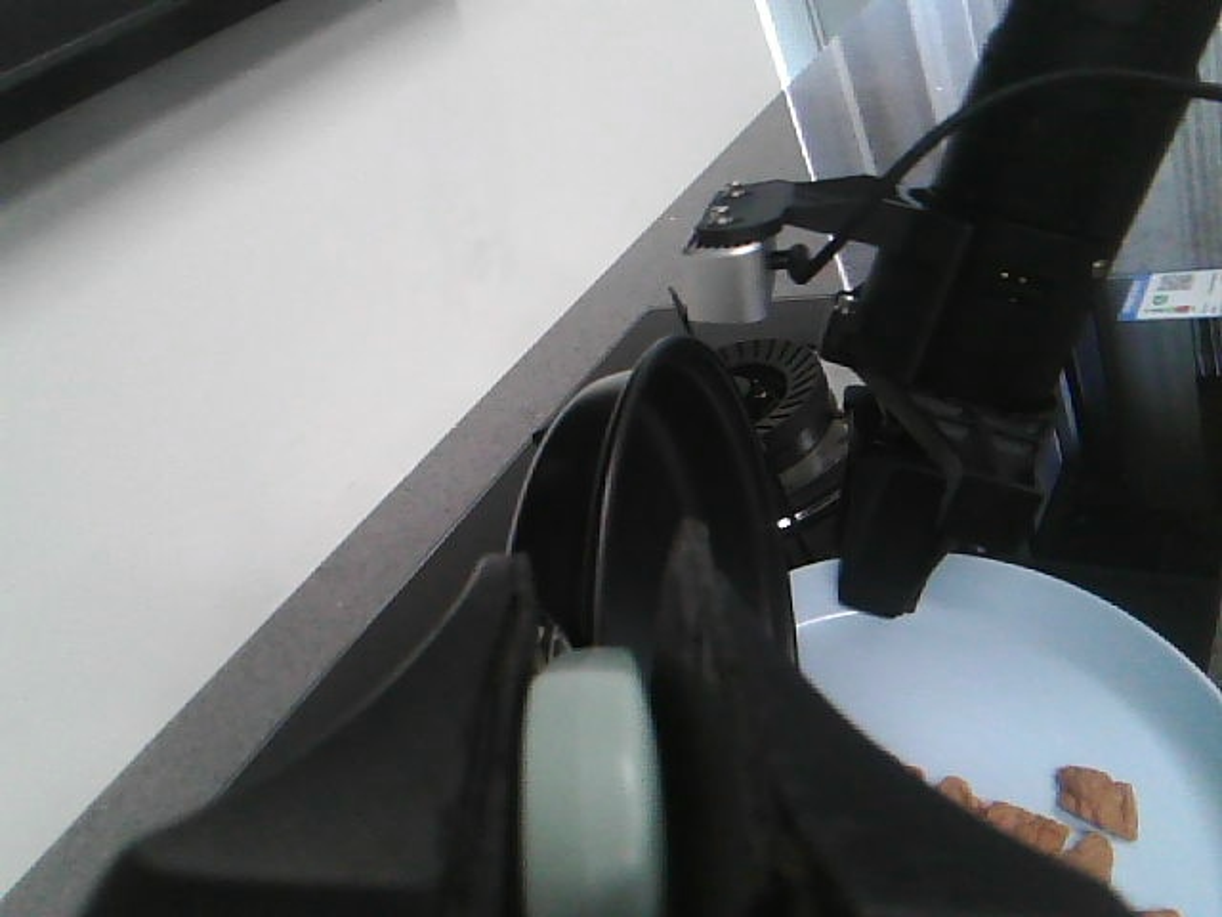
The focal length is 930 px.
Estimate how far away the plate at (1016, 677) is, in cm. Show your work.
Real size ~ 7.3 cm
Edges: (977, 790), (1097, 597)
Apparent size = sqrt((1097 - 977)**2 + (790 - 597)**2) = 227 px
Depth = focal length * real size / apparent size = 930 * 7.3 / 227 = 29.9 cm
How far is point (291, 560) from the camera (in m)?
0.633
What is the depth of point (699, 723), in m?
0.090
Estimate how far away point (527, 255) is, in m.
0.791
